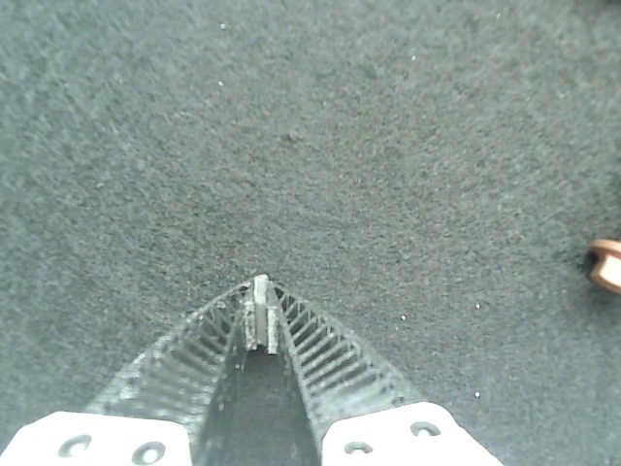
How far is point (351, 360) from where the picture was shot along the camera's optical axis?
9.5 centimetres

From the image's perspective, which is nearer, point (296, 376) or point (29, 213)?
point (296, 376)

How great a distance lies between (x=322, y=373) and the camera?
9.3cm

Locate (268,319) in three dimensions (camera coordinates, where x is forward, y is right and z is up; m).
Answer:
(0.119, -0.009, -0.026)

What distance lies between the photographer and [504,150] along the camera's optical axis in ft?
0.447

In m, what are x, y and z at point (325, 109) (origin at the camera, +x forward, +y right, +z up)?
(0.136, 0.007, 0.035)

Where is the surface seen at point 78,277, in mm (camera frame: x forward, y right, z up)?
(142, -72, -17)

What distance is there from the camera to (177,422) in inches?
3.07

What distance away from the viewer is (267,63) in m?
0.135

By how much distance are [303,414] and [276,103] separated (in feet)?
0.293

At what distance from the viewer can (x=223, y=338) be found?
0.104 m

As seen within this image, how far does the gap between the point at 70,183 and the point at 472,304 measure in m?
0.133

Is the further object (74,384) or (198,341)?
(74,384)

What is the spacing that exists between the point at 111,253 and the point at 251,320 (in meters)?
0.055

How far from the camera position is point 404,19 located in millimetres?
134

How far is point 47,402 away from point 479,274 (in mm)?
147

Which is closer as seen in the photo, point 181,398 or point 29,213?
point 181,398

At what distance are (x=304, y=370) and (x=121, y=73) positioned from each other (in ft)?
0.343

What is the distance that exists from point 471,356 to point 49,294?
0.449 feet

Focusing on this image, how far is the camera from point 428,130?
0.136 m

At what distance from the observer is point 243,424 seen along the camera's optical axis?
0.141 meters
